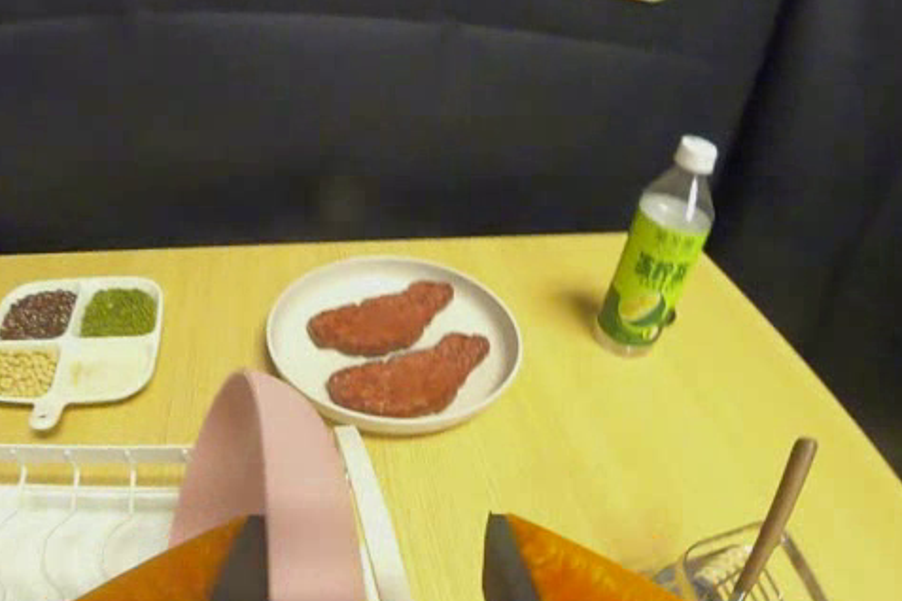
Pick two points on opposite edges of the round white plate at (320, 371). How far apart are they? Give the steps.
Real span ≈ 19.2 cm
Edges: (267, 344), (520, 344)
Apparent span = 520 - 267 = 253 px
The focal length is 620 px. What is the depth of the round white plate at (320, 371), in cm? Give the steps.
Depth = focal length * real span / apparent span = 620 * 19.2 / 253 = 47.1 cm
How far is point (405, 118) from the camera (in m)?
0.65
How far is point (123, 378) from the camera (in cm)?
41.2
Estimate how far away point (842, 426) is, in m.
0.43
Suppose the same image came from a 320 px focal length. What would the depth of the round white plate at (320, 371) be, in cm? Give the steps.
Depth = focal length * real span / apparent span = 320 * 19.2 / 253 = 24.3 cm
